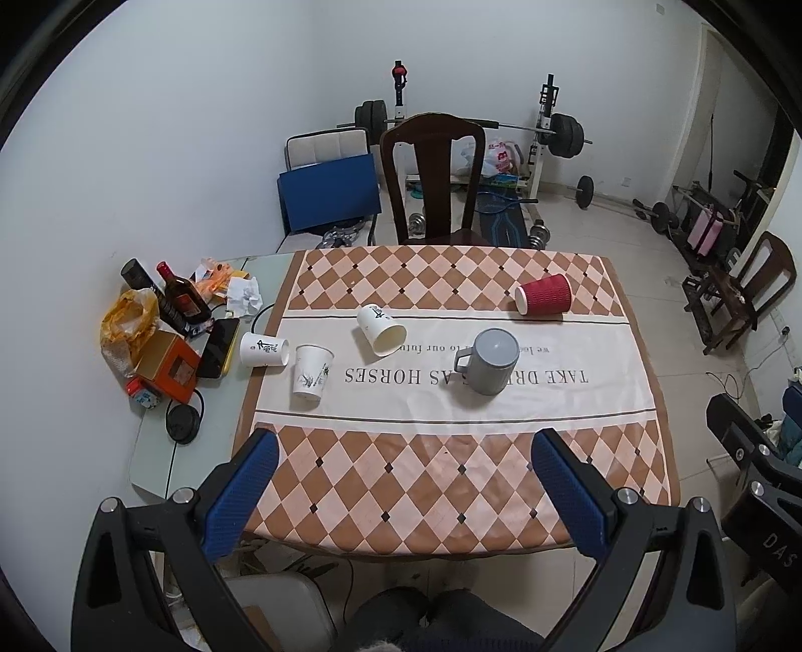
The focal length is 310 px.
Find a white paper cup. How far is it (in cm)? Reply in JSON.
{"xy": [381, 330], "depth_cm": 55.1}
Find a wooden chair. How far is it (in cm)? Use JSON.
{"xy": [432, 179], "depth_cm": 110.2}
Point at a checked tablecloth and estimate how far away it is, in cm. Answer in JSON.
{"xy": [450, 480], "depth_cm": 45.8}
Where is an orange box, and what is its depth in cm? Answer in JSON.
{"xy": [169, 366], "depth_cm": 49.1}
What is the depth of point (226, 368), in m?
0.587
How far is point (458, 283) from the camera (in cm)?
68.8
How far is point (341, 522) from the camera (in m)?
0.423
